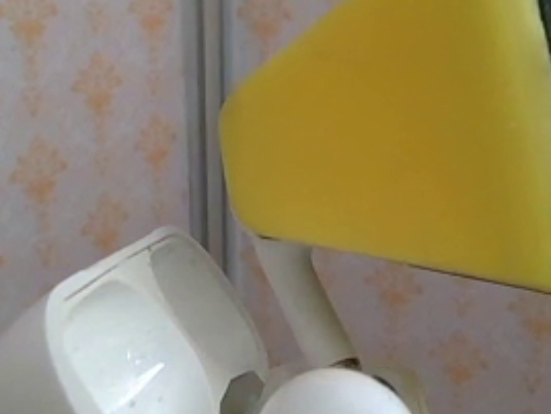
Q: How far from the camera would you say the spot at (52,157) is? Reply in plain English.
A: The spot at (52,157) has a depth from the camera of 26.1 inches.
Q: The spot at (447,396) or the spot at (313,198): which one is nearer the camera? Reply in plain English.
A: Depth-wise, of the spot at (447,396) and the spot at (313,198), the nearer is the spot at (313,198).
Q: depth from camera for the spot at (33,369)
Reply in plain English.
A: Seen from the camera, the spot at (33,369) lies at a depth of 2.3 inches.
Q: I want to know how far the spot at (33,369) is from the spot at (447,396). Reply in plain English.
A: From the spot at (33,369) to the spot at (447,396) it is 29.3 inches.
Q: Are the camera and the spot at (496,373) separated by more than 38 inches? Reply YES or NO.
A: NO
